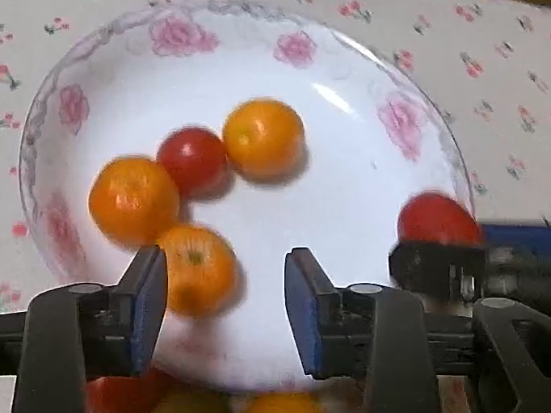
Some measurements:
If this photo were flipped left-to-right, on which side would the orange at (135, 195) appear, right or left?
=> right
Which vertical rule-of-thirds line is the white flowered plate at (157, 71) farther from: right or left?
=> right
